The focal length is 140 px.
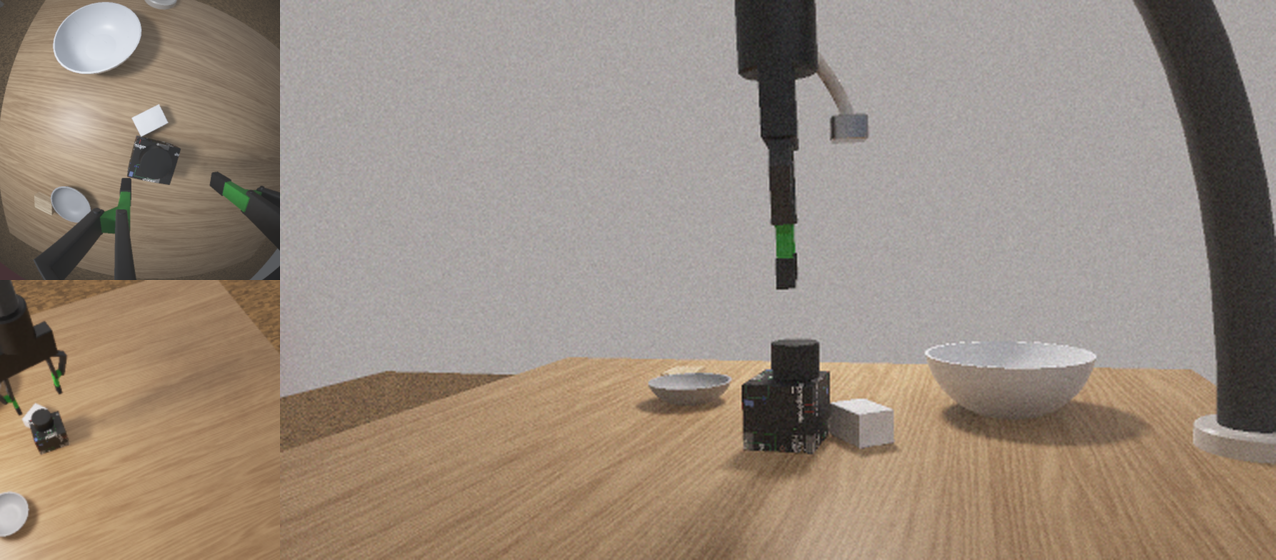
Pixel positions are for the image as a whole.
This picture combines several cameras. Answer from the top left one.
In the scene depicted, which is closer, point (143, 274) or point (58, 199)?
point (58, 199)

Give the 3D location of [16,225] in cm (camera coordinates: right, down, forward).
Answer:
(-41.7, 32.7, 30.1)

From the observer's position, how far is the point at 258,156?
12.14 inches

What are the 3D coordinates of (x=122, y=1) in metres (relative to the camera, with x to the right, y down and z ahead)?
(-0.040, -0.360, 0.239)

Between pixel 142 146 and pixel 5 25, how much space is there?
269.6 centimetres

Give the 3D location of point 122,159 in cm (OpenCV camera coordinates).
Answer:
(-3.5, 4.0, 28.7)

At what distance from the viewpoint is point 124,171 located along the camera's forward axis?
0.951 ft

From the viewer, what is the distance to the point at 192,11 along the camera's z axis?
0.824 ft

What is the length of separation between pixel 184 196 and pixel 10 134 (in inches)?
18.44

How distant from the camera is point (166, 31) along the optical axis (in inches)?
10.13

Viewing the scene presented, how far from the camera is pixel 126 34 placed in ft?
0.777

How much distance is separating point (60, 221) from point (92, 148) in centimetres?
24.1

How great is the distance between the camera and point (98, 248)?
0.316 m

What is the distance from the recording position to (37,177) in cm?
28.3

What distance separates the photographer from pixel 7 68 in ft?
3.263

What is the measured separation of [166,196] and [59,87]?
34.2 centimetres

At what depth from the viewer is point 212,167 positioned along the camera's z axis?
30.0 centimetres

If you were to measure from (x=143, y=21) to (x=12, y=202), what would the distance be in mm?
644

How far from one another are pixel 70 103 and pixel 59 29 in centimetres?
16.5
